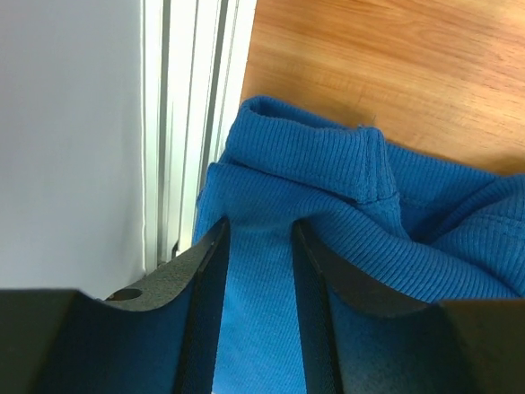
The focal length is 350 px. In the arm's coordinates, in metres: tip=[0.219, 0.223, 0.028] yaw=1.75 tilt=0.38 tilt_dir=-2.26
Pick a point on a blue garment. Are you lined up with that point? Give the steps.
Blue garment: pixel (437, 228)
Going straight down, the gripper lands at: (260, 229)
Gap right in the image ≈ 0.070 m
Gap up in the image ≈ 0.007 m
Image right, in the arm's axes = (cos(yaw), sin(yaw)) = (cos(1.75), sin(1.75)) = (-0.178, 0.984)
Image up, in the arm's axes = (-sin(yaw), cos(yaw)) = (-0.984, -0.178)
Move = gap right × image right + gap up × image up = 0.070 × (-0.178, 0.984) + 0.007 × (-0.984, -0.178) = (-0.019, 0.068) m
New position = tip + move = (0.219, 0.223) + (-0.019, 0.068) = (0.200, 0.291) m
Length of the move = √((-0.019)² + 0.068²) = 0.071 m
Lined up (within 0.02 m)? 0.071 ≥ 0.02, so no
